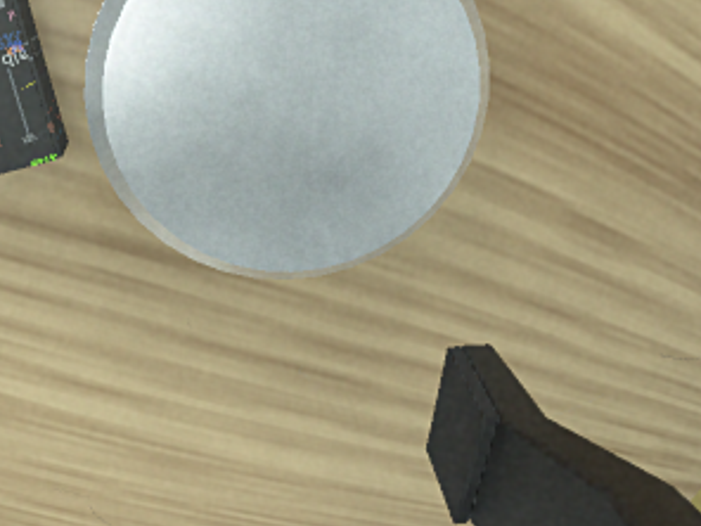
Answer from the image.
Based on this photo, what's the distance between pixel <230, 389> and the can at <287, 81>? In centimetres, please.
Somewhere around 10.6 cm.
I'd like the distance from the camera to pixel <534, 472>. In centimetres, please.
Somewhere near 9.2 cm.
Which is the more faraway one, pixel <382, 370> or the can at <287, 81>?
Looks like pixel <382, 370>.
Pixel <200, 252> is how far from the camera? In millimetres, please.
I'd estimate 151 mm.
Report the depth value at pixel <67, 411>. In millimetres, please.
Depth: 202 mm.
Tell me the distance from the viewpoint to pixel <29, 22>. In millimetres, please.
Depth: 147 mm.
